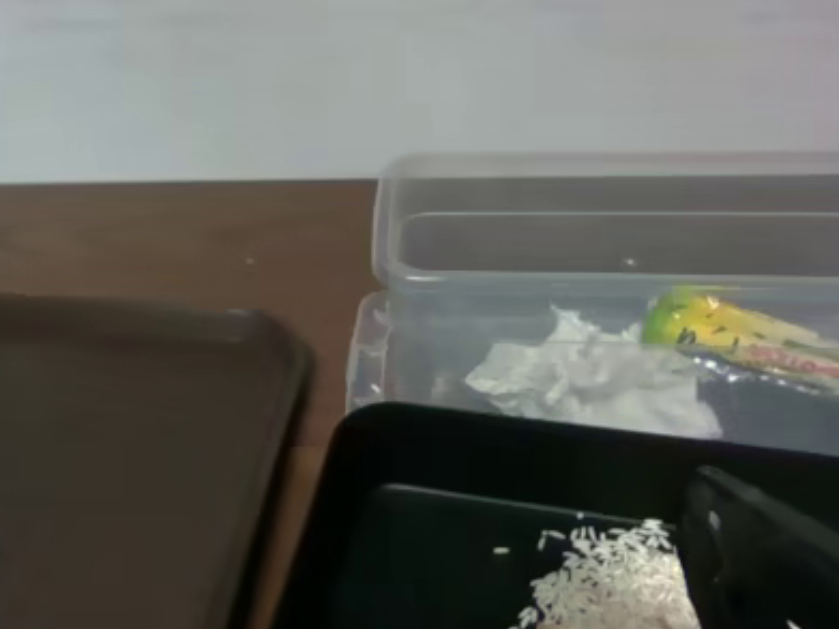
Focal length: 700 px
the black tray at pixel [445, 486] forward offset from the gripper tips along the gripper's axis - 17.0 centimetres.
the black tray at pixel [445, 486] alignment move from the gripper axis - 5.3 centimetres right and 13.8 centimetres down.
